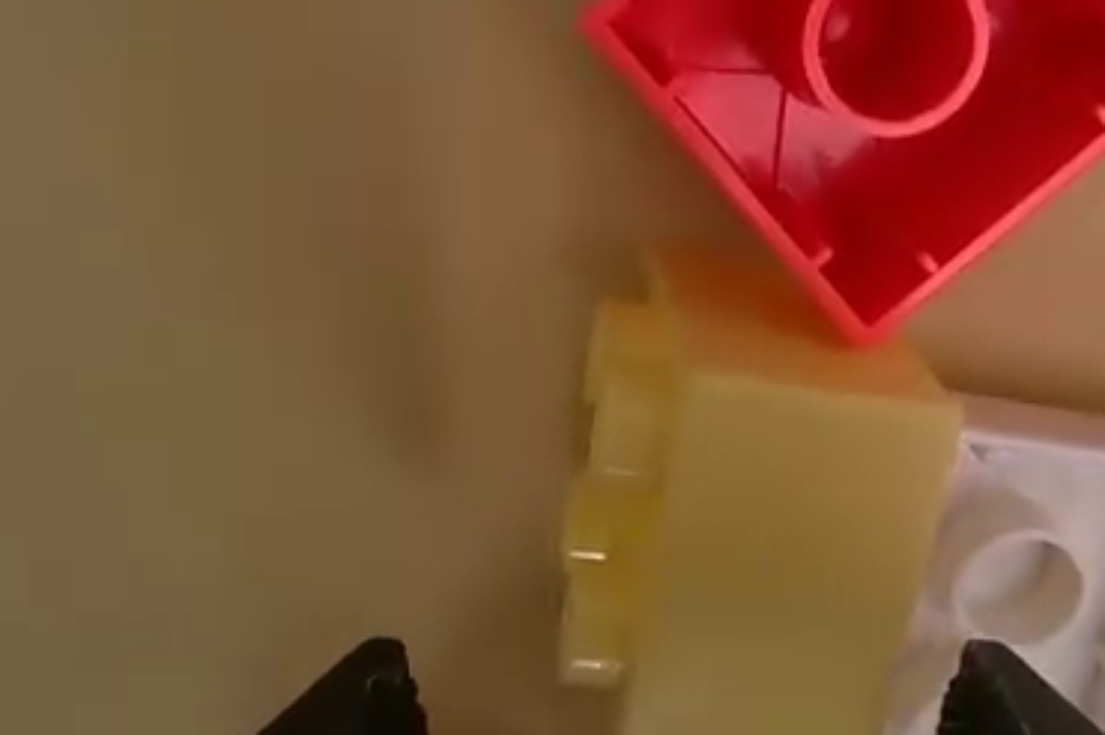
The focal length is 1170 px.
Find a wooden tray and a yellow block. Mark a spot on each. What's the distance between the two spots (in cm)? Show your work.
Wooden tray: pixel (186, 189), depth ≈ 10.0 cm
Yellow block: pixel (751, 524), depth ≈ 8.3 cm
Gap across the image ≈ 5.4 cm
Depth gap = 10.0 - 8.3 = 1.7 cm
Total distance = sqrt(gap across the image^2 + depth gap^2) = sqrt(5.4^2 + 1.7^2) = 5.7 cm
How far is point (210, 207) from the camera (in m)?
0.101
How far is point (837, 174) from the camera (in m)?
0.100
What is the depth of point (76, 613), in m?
0.111
